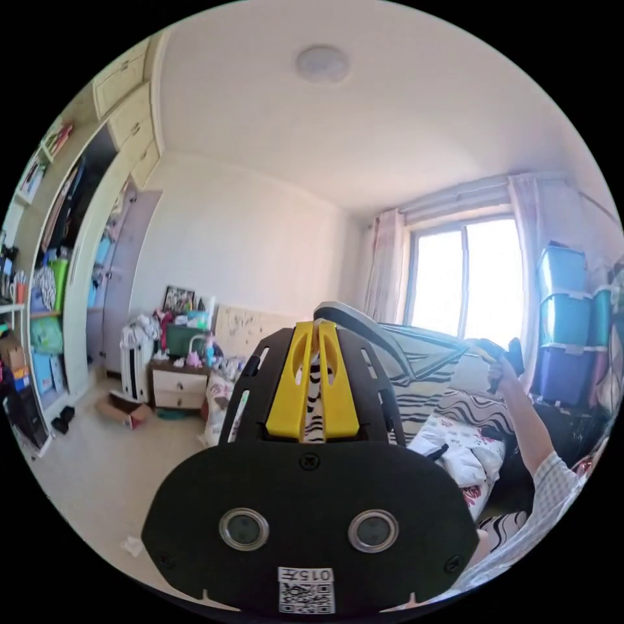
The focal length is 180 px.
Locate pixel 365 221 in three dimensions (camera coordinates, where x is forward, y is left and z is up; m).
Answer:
(2.989, -0.912, 1.730)

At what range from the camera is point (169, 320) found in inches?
56.31

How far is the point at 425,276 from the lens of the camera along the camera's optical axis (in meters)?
2.252

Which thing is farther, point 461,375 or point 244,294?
point 244,294

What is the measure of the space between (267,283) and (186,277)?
993 mm

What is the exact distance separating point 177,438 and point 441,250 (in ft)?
11.825

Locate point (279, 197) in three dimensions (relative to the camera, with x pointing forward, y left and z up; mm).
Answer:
(2227, 515, 1692)

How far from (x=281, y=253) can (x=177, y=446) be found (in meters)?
2.387

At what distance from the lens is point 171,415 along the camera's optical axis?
1.206 m

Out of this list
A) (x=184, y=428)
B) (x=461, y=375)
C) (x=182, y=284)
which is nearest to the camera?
(x=184, y=428)

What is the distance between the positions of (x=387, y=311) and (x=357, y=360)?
2.459 metres

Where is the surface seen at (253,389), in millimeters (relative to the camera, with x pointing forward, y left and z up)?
(73, 27, -31)

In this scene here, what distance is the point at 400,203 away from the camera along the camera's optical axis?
228.8 cm

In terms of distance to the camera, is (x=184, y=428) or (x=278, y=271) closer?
(x=184, y=428)

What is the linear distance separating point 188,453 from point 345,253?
3.172 m

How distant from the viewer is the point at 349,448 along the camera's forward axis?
0.159 feet

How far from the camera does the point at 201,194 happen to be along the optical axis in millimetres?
1708

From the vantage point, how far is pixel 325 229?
2643mm

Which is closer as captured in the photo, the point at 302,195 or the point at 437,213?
the point at 437,213

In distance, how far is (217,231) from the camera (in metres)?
1.878

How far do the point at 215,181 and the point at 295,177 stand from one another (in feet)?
3.627

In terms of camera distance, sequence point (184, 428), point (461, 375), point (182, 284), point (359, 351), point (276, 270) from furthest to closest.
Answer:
point (276, 270) > point (182, 284) > point (461, 375) > point (184, 428) > point (359, 351)

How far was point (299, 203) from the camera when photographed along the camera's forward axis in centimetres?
239.2
